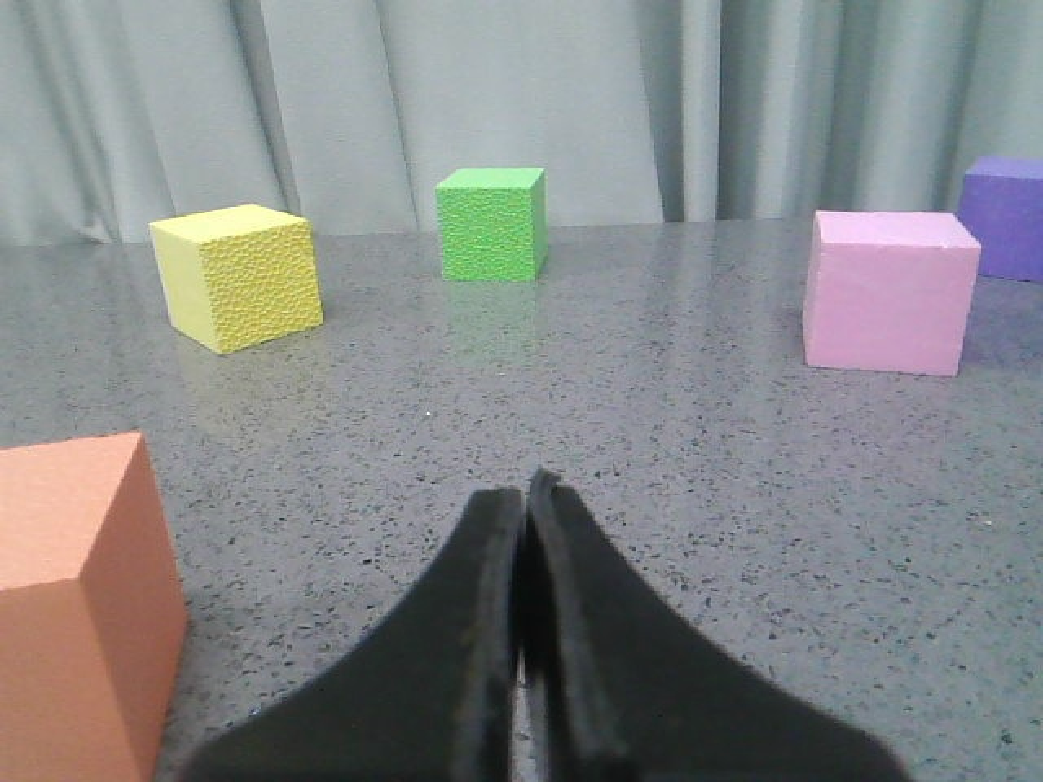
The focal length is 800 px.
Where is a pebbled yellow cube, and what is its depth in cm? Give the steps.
Pixel: (237, 264)
Opposite edges: (165, 291), (314, 263)
Size in pixels = sqrt((314 - 165)^2 + (291 - 263)^2) = 152 px
Actual size: about 8.2 cm
Depth = focal length * actual size / size in pixels = 800 * 8.2 / 152 = 43.2 cm
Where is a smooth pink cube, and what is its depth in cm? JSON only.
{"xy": [892, 276], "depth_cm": 34.6}
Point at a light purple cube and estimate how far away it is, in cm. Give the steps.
Pixel: (1001, 202)
Opposite edges: (999, 157), (999, 276)
Size in pixels = 276 - 157 = 119 px
Actual size: about 7.3 cm
Depth = focal length * actual size / size in pixels = 800 * 7.3 / 119 = 49.1 cm
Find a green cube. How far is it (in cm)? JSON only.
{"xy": [491, 207], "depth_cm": 48.9}
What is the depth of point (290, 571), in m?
0.248
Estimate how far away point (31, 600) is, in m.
0.151
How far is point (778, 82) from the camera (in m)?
0.608
